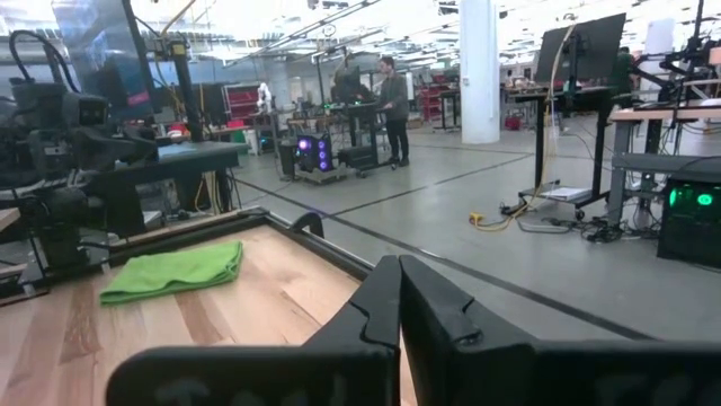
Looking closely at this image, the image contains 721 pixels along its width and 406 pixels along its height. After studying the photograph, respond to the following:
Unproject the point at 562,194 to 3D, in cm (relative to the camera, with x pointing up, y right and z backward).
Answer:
(8.5, 169.0, -305.8)

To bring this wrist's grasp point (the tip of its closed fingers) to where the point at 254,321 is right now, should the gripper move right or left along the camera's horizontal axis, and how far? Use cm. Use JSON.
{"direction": "left", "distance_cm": 14.5}

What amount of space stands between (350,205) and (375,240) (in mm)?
1000

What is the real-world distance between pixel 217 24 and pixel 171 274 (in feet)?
17.681

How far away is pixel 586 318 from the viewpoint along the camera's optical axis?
1.738m

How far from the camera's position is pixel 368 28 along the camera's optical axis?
5626mm

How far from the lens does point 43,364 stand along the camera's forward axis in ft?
1.364

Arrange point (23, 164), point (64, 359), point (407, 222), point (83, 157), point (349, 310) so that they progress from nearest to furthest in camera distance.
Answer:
point (349, 310)
point (64, 359)
point (83, 157)
point (23, 164)
point (407, 222)

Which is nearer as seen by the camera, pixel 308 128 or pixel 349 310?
pixel 349 310

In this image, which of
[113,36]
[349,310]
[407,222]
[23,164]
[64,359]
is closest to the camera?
[349,310]

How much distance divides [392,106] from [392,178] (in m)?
1.031

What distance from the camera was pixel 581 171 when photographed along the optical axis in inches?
146.96

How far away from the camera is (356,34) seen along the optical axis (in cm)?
563.2

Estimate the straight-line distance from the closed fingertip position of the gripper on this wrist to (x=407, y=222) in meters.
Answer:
3.156

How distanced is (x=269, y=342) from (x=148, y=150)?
36.7 cm

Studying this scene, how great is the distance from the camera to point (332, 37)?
561.6 cm

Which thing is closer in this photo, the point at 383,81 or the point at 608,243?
the point at 608,243

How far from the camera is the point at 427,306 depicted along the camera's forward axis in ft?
0.240

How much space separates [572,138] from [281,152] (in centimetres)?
419.4

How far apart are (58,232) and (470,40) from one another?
5.395 m

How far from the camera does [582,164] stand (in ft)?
13.151

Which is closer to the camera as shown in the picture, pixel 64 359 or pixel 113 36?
pixel 64 359

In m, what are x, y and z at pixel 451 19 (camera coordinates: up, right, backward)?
(2.896, 1.405, -5.703)

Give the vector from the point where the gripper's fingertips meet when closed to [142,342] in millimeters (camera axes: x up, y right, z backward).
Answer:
(-147, -275, -328)

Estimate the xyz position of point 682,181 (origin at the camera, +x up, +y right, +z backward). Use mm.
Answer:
(134, 1819, -2055)

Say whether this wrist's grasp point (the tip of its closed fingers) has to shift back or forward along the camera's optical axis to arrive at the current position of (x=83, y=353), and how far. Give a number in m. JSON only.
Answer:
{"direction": "forward", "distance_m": 0.318}

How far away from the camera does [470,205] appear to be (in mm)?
3478
